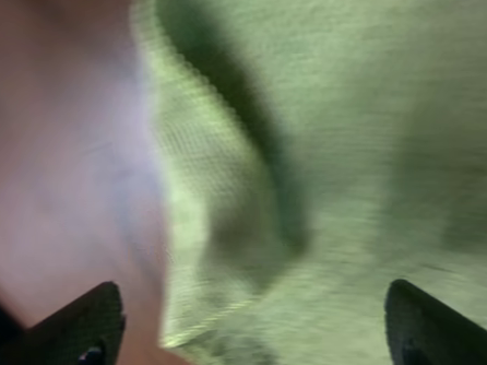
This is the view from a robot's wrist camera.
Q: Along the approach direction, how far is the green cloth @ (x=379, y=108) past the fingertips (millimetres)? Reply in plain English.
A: The approach depth from the fingertips to the green cloth @ (x=379, y=108) is about 31 millimetres.
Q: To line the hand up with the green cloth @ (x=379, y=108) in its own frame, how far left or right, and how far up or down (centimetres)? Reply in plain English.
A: To center the green cloth @ (x=379, y=108) on the tool axis, the gripper moves 4 centimetres to the right and 5 centimetres up.
